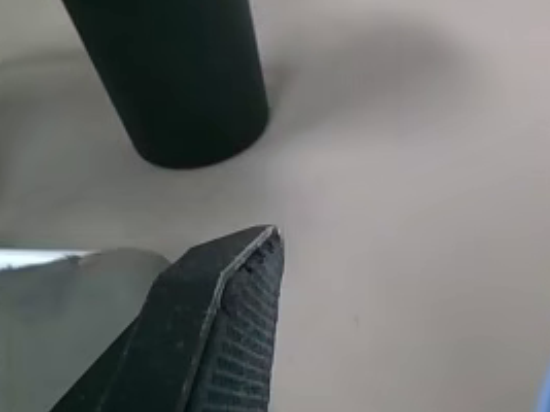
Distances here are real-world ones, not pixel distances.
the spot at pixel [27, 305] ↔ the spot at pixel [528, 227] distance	160 millimetres.
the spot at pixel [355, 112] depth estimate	342 millimetres.
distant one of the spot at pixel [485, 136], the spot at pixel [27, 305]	The spot at pixel [485, 136].
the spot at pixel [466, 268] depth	262 millimetres.
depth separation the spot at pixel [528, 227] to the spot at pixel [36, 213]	69 millimetres.
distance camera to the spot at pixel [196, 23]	295 millimetres.
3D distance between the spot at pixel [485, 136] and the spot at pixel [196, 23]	116 millimetres.
